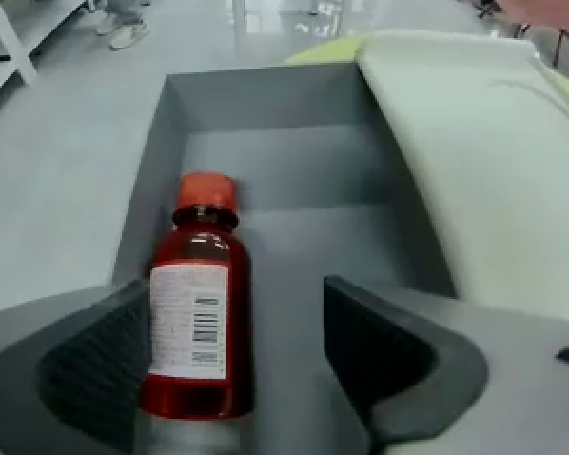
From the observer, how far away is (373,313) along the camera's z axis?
80 mm

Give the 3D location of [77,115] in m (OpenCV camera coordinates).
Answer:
(-0.993, -0.492, 1.086)

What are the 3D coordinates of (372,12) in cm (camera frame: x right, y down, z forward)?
(72.1, -155.2, 174.3)

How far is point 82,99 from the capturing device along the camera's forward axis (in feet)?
3.707

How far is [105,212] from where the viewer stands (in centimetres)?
93.2

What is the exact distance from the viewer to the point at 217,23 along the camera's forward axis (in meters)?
1.487

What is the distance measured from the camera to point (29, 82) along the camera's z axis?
113.8 cm

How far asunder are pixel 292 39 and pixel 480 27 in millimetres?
1707

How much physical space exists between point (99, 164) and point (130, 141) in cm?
16.1

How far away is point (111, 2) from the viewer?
1123 millimetres

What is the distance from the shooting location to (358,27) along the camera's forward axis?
1.628 m

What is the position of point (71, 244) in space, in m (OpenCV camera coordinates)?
(-0.733, 0.099, 0.869)

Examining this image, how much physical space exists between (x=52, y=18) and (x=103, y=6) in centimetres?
46.9

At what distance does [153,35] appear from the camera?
1.397 m

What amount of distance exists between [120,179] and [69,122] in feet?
1.587

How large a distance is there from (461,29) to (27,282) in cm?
300.7

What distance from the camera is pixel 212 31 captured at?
144.4 cm

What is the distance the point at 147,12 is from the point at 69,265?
5.995 ft

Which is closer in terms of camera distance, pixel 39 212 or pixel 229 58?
pixel 39 212
